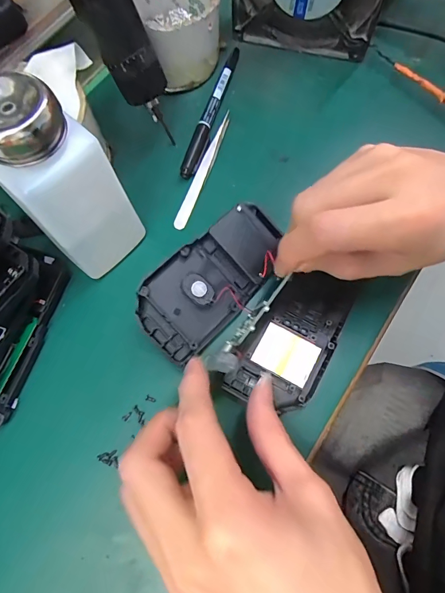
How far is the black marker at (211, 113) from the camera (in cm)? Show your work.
Edge pixels: (237, 47), (184, 179)
True size parallel to the image plane ~ 11.8 cm
Size in the image = sqrt((237 - 184)**2 + (179 - 47)**2) = 142 px
Focal length ~ 370 px
Distance from the camera = focal length * true size / size in the image = 370 * 11.8 / 142 = 30.7 cm
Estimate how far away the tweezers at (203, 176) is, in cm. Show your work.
Edge pixels: (229, 112), (176, 229)
True size parallel to the image plane ~ 10.1 cm
Size in the image = sqrt((229 - 176)**2 + (229 - 112)**2) = 128 px
Distance from the camera = focal length * true size / size in the image = 370 * 10.1 / 128 = 29.2 cm
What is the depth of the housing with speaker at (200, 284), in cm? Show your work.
Edge pixels: (150, 337), (273, 224)
True size parallel to the image plane ~ 11.5 cm
Size in the image = sqrt((273 - 150)**2 + (337 - 224)**2) = 167 px
Distance from the camera = focal length * true size / size in the image = 370 * 11.5 / 167 = 25.5 cm
